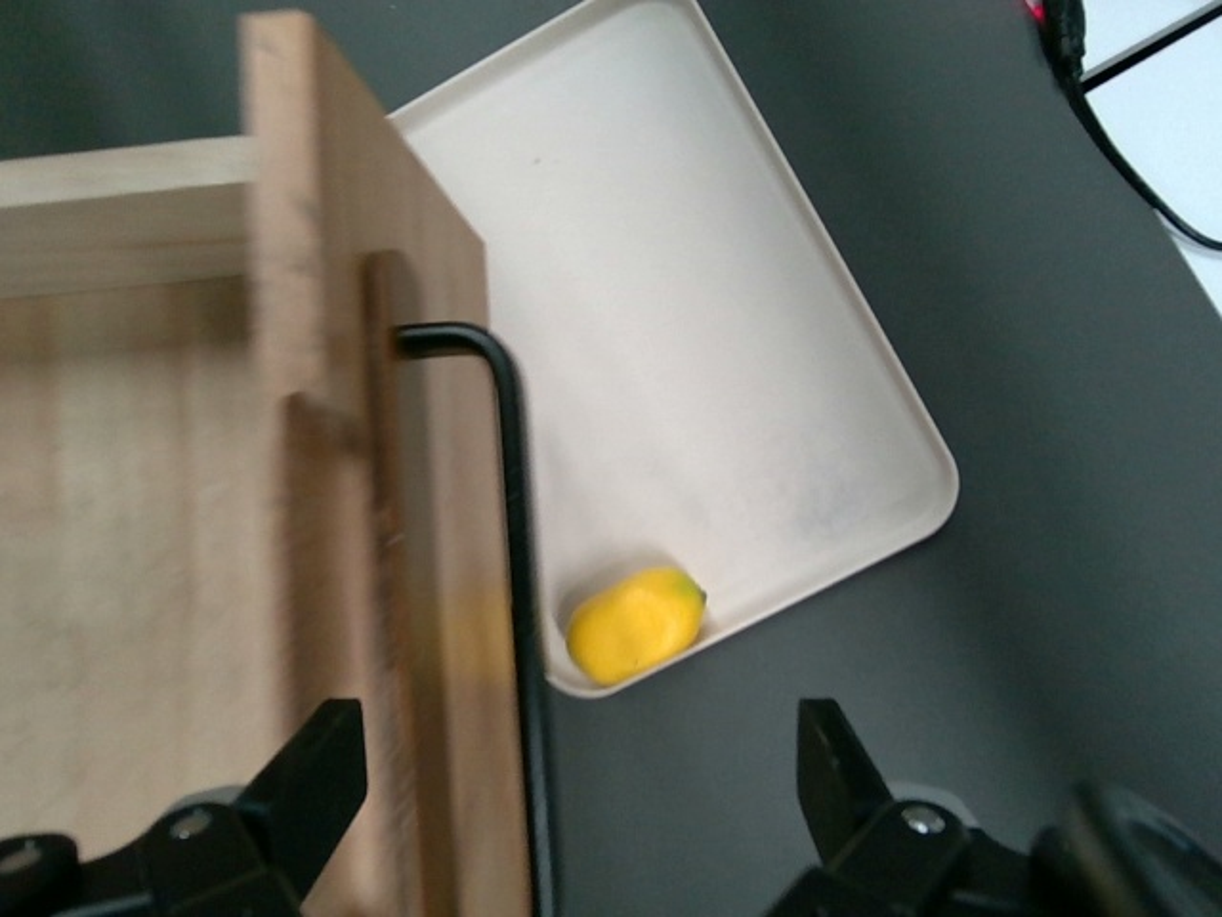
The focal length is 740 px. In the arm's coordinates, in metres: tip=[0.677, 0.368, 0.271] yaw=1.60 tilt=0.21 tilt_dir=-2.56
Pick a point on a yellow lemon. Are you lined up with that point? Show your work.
Yellow lemon: at (638, 621)
Going straight down, the gripper lands at: (658, 579)
Gap right in the picture ≈ -0.012 m
Gap up in the picture ≈ -0.022 m
Picture right, in the arm's axes = (cos(yaw), sin(yaw)) = (cos(1.60), sin(1.60)) = (-0.029, 1.000)
Picture up, in the arm's axes = (-sin(yaw), cos(yaw)) = (-1.000, -0.029)
Move = gap right * picture right + gap up * picture up = -0.012 * (-0.029, 1.000) + (-0.022) * (-1.000, -0.029) = (0.022, -0.011) m
New position = tip + move = (0.677, 0.368) + (0.022, -0.011) = (0.699, 0.357) m
Length of the move = sqrt(0.022^2 + (-0.011)^2) = 0.025 m
Lined up (within 0.02 m)? 0.025 >= 0.02, so no
